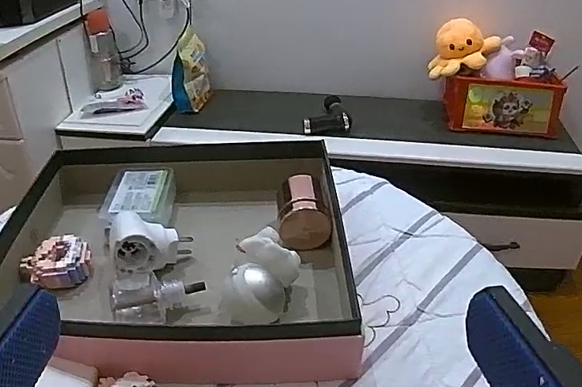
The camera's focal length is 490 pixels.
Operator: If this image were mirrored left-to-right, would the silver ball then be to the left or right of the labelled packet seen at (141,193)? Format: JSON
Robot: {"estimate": "left"}
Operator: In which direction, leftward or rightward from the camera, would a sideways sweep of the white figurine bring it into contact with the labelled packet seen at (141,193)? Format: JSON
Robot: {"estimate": "leftward"}
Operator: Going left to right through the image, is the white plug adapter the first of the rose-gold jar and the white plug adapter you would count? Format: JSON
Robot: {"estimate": "yes"}
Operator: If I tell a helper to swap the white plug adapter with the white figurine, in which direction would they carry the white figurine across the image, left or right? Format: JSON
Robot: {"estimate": "left"}
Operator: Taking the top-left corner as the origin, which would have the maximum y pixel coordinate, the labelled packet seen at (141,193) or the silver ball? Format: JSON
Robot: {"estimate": "the silver ball"}
